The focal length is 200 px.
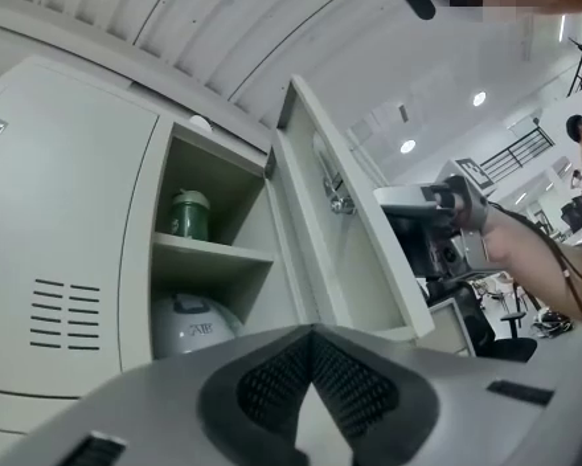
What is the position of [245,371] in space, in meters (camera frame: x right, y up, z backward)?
(-0.017, -0.051, -0.065)

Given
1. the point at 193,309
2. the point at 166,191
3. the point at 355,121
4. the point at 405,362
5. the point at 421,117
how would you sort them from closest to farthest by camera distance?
the point at 405,362 → the point at 193,309 → the point at 166,191 → the point at 355,121 → the point at 421,117

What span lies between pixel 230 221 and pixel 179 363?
1.797 ft

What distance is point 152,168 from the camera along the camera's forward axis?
25.6 centimetres

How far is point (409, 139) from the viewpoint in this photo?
180.46 inches

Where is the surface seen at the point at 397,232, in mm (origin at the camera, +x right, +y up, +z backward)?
(129, 1, -222)

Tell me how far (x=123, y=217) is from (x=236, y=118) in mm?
1289

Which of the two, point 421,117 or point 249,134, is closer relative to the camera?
point 249,134

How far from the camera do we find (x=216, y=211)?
1.827ft

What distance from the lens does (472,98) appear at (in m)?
3.349

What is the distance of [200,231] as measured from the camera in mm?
385

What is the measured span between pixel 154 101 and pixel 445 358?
1.420m

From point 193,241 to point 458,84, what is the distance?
5.940 meters

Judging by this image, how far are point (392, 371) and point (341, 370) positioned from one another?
29 millimetres

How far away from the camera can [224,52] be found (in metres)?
0.938

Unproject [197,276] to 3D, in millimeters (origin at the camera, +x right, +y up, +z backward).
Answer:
(-194, -89, -395)

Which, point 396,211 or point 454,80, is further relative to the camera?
point 454,80

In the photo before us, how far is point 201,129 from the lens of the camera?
384mm

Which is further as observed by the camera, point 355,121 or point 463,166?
point 355,121

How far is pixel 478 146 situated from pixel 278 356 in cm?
737.6

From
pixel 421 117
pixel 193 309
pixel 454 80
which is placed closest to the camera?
pixel 193 309

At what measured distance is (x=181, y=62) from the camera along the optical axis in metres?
0.922

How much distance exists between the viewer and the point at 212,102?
110.2 cm
